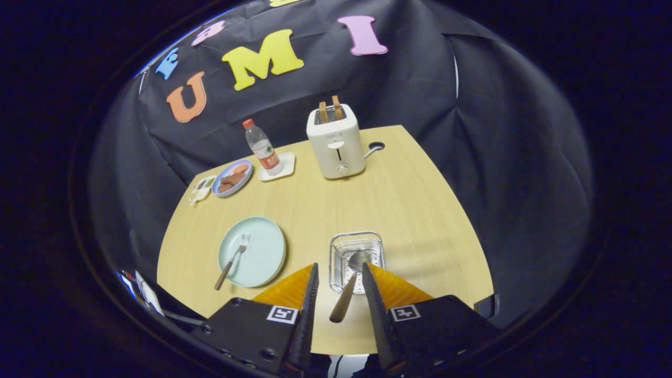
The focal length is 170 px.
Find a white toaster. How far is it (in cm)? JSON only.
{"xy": [332, 134], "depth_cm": 34.9}
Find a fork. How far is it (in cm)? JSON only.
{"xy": [245, 235], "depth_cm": 37.3}
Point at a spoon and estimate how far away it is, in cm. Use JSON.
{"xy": [360, 258], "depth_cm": 26.2}
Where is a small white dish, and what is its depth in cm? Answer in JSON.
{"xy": [287, 158], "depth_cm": 59.5}
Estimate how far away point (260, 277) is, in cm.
28.3
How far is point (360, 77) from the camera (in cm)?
56.2
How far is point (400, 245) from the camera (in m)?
0.30
